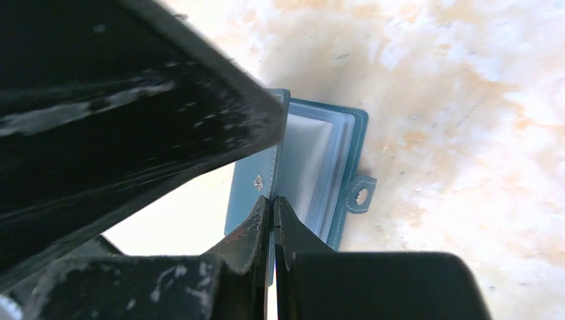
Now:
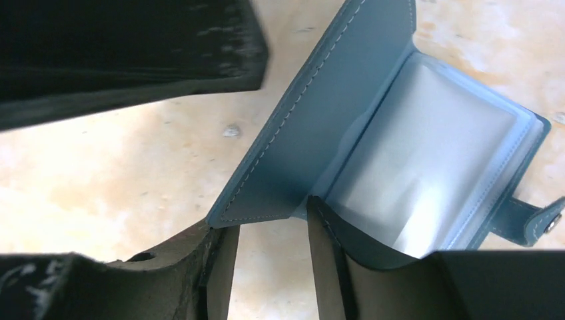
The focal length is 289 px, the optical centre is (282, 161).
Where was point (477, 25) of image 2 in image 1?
[489, 43]
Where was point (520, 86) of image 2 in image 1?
[532, 92]
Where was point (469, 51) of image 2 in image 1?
[482, 64]
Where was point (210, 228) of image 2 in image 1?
on the gripper
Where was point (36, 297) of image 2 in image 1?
on the gripper
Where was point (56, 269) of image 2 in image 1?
on the gripper
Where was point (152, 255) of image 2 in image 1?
on the gripper
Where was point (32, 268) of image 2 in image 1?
on the gripper
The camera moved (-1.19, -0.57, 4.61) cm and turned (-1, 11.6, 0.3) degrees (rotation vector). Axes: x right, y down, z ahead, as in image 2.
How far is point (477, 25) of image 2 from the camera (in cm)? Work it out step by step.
In image 1: (489, 43)
Lens distortion: small
Corrected for the turn = (489, 43) rotated by (1, -11.6, -0.3) degrees = (411, 50)
Shift in x = 411 - 477 = -66 px
Pixels from centre = 411 - 282 = 129 px
Depth = (focal length × move right - pixels from centre × move ahead) / shift = (289 × (-1.19) - 129 × 4.61) / (-66) = (-343.91 - 594.69) / (-66) = -938.6 / (-66) = 14.2 cm
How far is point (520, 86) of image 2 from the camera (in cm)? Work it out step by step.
In image 1: (532, 92)
Lens distortion: small
Corrected for the turn = (532, 92) rotated by (1, -11.6, -0.3) degrees = (444, 95)
Shift in x = 444 - 520 = -76 px
Pixels from centre = 444 - 282 = 162 px
Depth = (focal length × move right - pixels from centre × move ahead) / shift = (289 × (-1.19) - 162 × 4.61) / (-76) = (-343.91 - 746.82) / (-76) = -1090.73 / (-76) = 14.4 cm
